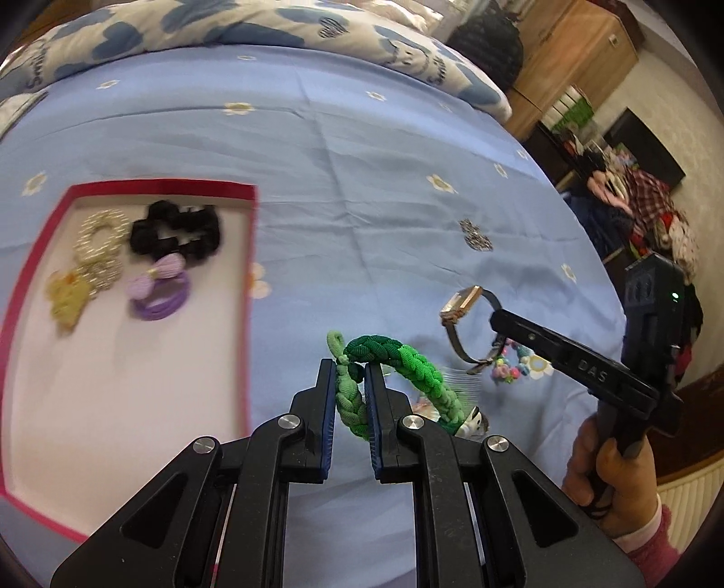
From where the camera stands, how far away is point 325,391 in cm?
10.0

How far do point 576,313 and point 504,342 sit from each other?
1.001 feet

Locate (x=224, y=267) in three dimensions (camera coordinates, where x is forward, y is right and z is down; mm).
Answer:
(209, -100, -24)

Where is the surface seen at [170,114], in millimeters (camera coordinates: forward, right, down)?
(276, -259, -266)

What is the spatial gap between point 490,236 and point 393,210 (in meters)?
0.176

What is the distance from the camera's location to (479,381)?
0.783 ft

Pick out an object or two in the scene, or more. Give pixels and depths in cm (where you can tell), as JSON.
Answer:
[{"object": "clear comb", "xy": [466, 389]}, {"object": "pearl bracelet", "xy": [100, 235]}, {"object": "green braided band", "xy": [407, 367]}, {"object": "black scrunchie", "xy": [177, 233], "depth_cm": 20.2}, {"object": "red-rimmed tray", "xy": [249, 290], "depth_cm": 19.1}, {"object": "purple hair tie", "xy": [159, 290]}]

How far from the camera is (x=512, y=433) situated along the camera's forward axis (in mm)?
216

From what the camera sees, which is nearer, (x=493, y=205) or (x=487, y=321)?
(x=487, y=321)

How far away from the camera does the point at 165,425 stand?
0.444 ft

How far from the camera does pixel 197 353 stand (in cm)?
16.9

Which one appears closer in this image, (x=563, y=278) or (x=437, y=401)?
(x=437, y=401)

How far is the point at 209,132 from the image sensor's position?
0.281 meters

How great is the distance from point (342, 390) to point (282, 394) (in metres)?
0.079

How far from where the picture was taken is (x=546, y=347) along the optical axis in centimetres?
15.9

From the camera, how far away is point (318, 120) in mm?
370

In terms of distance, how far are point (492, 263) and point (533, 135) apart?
2113 millimetres

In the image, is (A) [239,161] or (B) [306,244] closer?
(B) [306,244]
